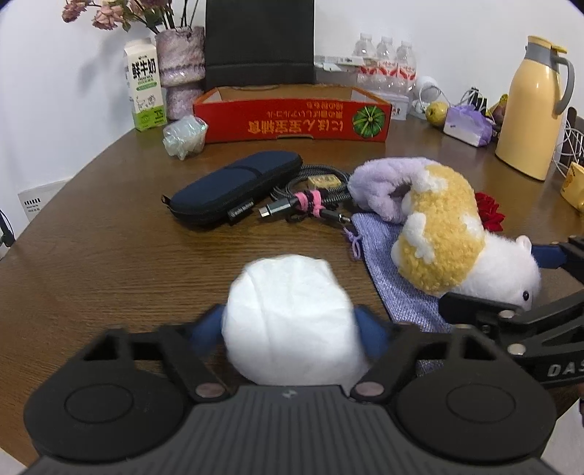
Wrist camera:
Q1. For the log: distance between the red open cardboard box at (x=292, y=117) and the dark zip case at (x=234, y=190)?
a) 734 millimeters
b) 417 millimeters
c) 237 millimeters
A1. c

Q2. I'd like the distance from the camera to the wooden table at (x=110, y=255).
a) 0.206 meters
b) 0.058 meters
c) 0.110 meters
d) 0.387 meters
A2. a

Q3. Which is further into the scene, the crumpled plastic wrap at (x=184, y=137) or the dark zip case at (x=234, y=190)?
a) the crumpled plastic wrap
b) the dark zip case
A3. a

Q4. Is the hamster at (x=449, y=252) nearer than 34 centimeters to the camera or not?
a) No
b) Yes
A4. b

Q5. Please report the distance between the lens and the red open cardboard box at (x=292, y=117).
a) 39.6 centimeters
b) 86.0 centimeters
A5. a

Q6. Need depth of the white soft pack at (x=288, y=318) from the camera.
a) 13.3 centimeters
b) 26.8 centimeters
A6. a

